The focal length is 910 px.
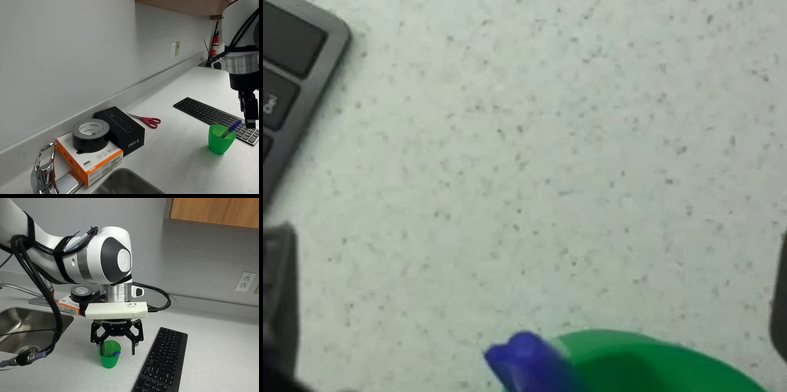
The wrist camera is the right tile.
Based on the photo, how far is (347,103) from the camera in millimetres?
290

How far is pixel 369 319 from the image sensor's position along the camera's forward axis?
295 millimetres

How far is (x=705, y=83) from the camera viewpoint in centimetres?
30.0

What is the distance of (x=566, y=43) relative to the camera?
0.968ft

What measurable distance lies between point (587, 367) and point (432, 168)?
3.69 inches

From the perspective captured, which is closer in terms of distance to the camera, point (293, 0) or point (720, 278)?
point (293, 0)

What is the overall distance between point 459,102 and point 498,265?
0.178ft

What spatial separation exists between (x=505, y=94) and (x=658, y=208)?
0.198ft

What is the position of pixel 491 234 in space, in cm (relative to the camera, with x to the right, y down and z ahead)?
(-1.1, 1.2, 29.7)

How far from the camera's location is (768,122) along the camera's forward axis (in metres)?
0.302

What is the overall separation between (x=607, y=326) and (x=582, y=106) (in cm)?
7.1

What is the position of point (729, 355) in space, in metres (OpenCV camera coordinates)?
(0.062, 0.050, 0.306)

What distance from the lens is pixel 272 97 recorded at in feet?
0.910

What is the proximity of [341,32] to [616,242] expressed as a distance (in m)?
0.110

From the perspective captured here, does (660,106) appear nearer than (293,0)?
No

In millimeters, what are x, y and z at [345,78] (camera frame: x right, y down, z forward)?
(-58, -38, 289)

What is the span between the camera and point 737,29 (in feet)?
0.982

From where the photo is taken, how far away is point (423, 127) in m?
0.293

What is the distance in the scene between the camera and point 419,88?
0.292m

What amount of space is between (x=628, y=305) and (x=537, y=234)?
0.119 ft
